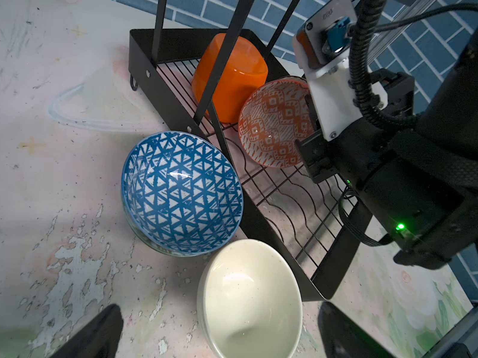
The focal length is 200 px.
Horizontal side of the fingertips where the orange-red patterned bowl at <274, 116> appears: right
The gripper lines up with the cream bowl at <250, 313> by moving to the right.
Horizontal side of the fingertips where the dish rack at <290, 218> appears: right
Side of the plain orange bowl at <244, 75> the gripper is on (as seen in the image): left
Sliding the cream bowl at <250, 313> over to the plain orange bowl at <244, 75> would move it in the image in this vertical direction: up.
best vertical move in the frame to get closer to the orange-red patterned bowl at <274, 116>: up
